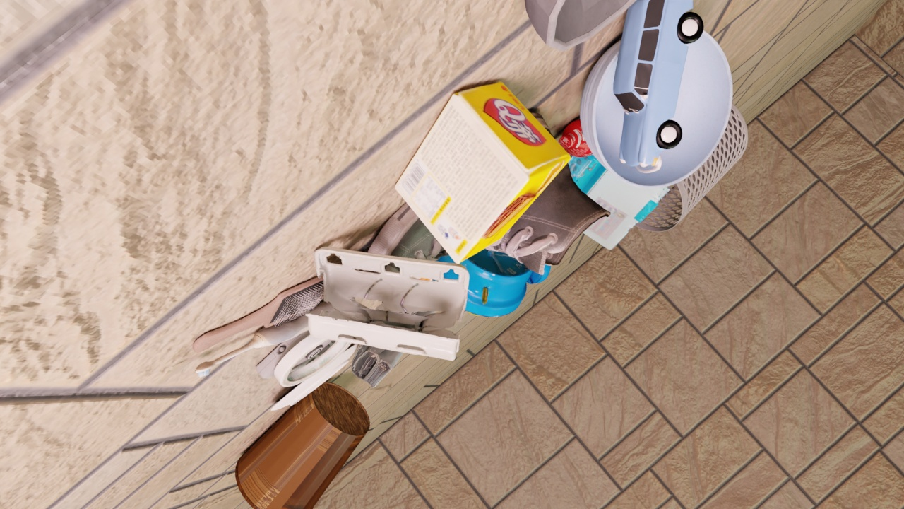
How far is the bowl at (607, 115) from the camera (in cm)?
62.5
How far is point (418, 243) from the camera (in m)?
0.55
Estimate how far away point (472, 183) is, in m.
0.46
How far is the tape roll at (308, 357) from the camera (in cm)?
66.3
